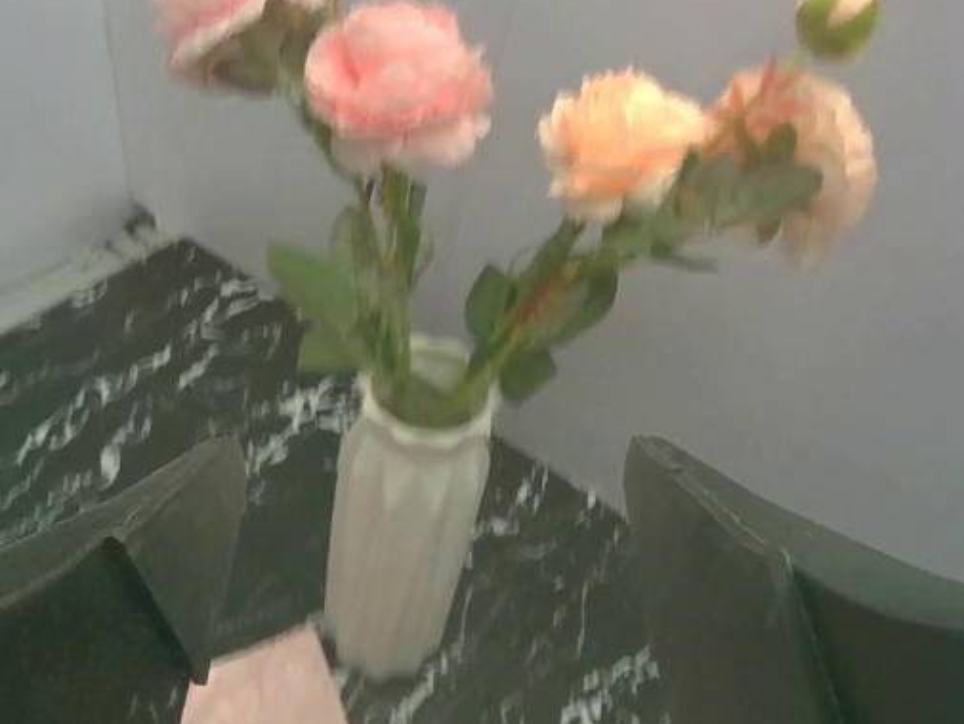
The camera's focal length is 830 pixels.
Quick one: is the pink rose at (x=399, y=85) under 20 centimeters wide? Return a boolean. Answer: true
Checking: how far is the pink rose at (x=399, y=85) from my camera right now? Roughly is fine. Answer: 30 centimeters
Work out whether the vase or the bouquet is the more distant one. Answer: the vase
